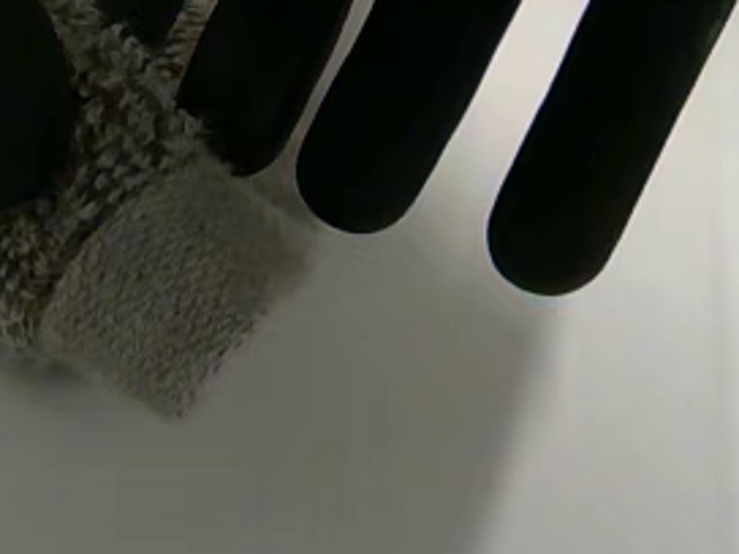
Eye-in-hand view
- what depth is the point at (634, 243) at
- 21 centimeters
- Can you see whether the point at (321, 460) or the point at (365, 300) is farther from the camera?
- The point at (365, 300)
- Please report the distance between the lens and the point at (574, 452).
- 16 centimeters
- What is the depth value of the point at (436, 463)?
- 15 centimeters
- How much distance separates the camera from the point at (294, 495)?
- 13 centimeters
